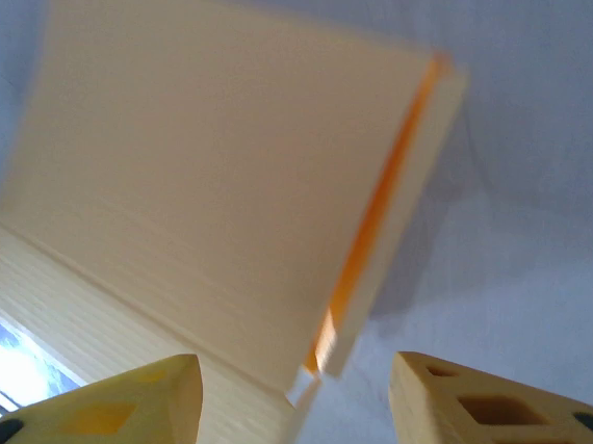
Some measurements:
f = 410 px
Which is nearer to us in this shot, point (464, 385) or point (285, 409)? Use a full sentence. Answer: Checking point (464, 385) against point (285, 409), the one with less depth is point (464, 385).
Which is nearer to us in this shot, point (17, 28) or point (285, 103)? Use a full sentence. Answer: Checking point (17, 28) against point (285, 103), the one with less depth is point (285, 103).
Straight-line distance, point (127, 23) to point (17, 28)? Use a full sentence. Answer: From point (127, 23) to point (17, 28) it is 13.7 cm.
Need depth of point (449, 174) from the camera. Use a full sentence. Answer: The camera's distance to point (449, 174) comes out to 14.8 cm.
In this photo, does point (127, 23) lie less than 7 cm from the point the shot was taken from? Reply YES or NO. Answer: NO.
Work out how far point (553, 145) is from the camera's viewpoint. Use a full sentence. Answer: Measured from the camera, point (553, 145) is 13.3 cm away.
